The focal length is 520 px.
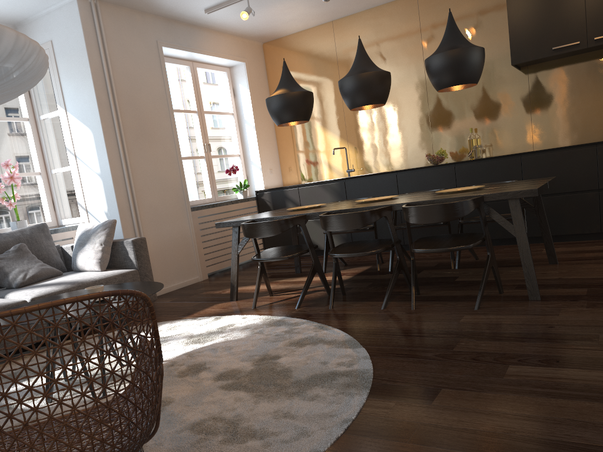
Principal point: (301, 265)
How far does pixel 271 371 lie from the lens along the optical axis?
2600 mm

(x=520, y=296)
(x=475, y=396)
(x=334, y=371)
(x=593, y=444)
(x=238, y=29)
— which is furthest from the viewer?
(x=238, y=29)

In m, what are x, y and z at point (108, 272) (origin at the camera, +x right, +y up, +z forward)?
(-1.55, -0.06, 4.19)

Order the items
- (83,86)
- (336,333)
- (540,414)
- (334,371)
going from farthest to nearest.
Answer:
(83,86)
(336,333)
(334,371)
(540,414)

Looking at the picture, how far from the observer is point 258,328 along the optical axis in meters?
3.44

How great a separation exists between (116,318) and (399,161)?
436 cm

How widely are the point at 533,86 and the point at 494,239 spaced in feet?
5.47

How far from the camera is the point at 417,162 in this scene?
6.20m

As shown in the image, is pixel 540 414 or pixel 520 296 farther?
pixel 520 296

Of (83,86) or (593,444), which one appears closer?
(593,444)

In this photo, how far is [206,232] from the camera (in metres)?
5.86

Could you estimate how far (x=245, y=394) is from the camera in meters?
2.36

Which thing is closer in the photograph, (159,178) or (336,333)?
(336,333)

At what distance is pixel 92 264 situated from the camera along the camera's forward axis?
4234 millimetres

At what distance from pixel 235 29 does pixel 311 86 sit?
1.17 m

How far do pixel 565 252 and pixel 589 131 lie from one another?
1.58m

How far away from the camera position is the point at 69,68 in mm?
4794

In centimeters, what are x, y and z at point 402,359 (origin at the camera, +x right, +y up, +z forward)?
(49, -46, 253)

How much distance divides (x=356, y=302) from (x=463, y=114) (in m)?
3.15

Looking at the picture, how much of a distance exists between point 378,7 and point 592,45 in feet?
7.94

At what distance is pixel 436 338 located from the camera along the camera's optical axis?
2756 millimetres

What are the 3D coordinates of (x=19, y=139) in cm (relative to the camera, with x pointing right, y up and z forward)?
(-2587, 1149, 4770)

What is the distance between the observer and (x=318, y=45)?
21.4ft
